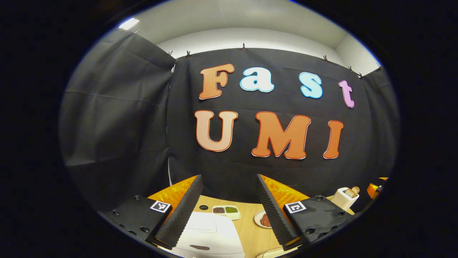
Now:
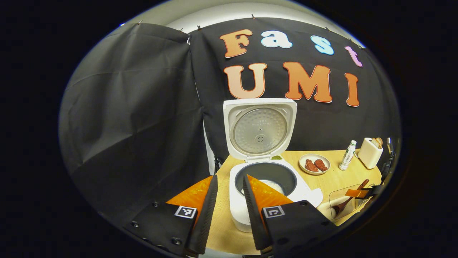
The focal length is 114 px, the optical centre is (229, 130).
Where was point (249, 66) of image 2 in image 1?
[220, 114]
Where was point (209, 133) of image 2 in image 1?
[173, 174]
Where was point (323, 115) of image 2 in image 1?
[294, 172]
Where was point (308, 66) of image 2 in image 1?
[285, 117]
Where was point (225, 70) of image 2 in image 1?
[196, 114]
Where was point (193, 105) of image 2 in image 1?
[159, 143]
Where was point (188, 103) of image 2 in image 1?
[154, 141]
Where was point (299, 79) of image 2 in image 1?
[270, 134]
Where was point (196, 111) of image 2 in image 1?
[161, 150]
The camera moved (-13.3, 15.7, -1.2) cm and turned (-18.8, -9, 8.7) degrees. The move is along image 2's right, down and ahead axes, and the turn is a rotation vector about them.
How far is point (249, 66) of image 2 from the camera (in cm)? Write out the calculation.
Match in image 1: (220, 114)
Lens distortion: too large to triangulate
Depth ≈ 69.9 cm
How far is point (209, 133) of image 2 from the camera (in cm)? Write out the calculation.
Match in image 1: (173, 174)
Lens distortion: too large to triangulate
Depth ≈ 106.3 cm
